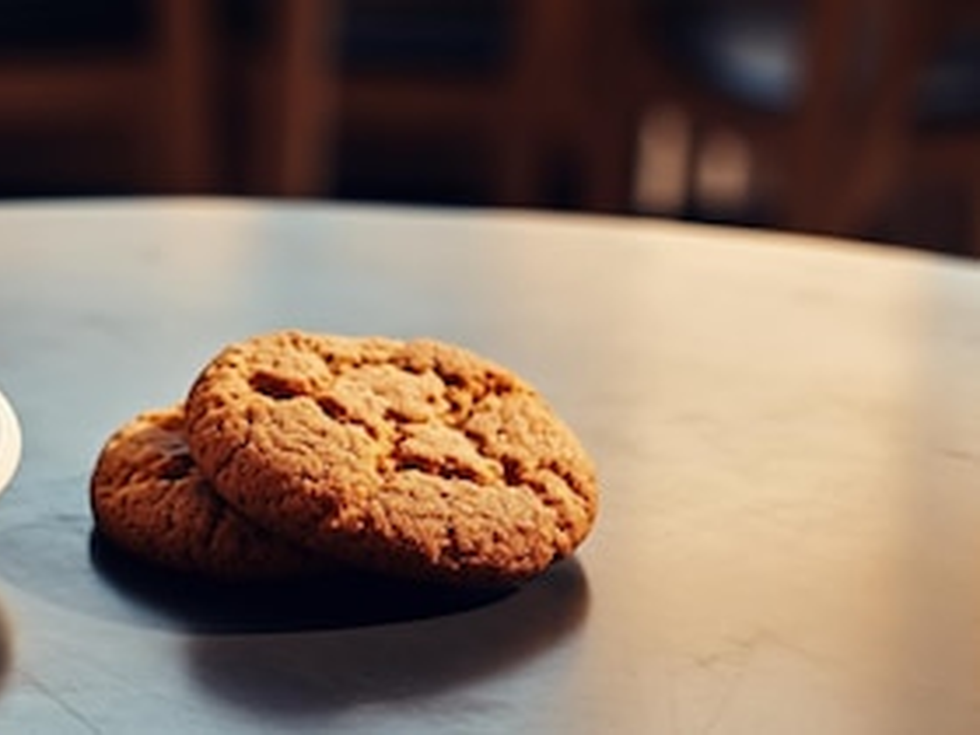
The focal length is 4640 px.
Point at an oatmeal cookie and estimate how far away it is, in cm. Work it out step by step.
Pixel: (393, 456)
Opposite edges: (187, 400), (596, 512)
Span in pixels = √((596 - 187)² + (512 - 400)²) = 424 px
Actual span ≈ 7.5 cm
Depth = focal length · actual span / span in pixels = 4640 · 7.5 / 424 = 82.1 cm
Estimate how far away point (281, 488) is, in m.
0.807
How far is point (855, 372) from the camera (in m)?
0.950
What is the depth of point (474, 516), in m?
0.806
